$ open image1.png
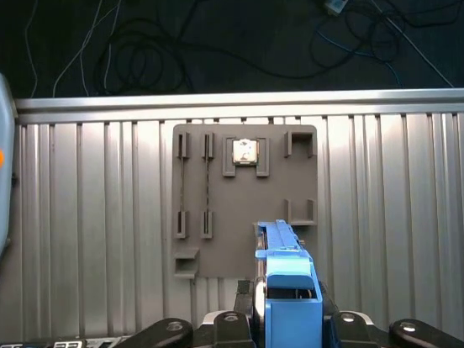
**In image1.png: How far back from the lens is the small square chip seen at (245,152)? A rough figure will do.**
Approx. 464 millimetres

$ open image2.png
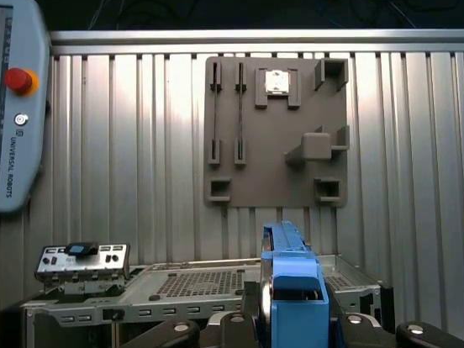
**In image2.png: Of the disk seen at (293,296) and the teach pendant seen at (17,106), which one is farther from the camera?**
The teach pendant

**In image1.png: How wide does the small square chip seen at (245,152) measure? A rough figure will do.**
Approx. 33 millimetres

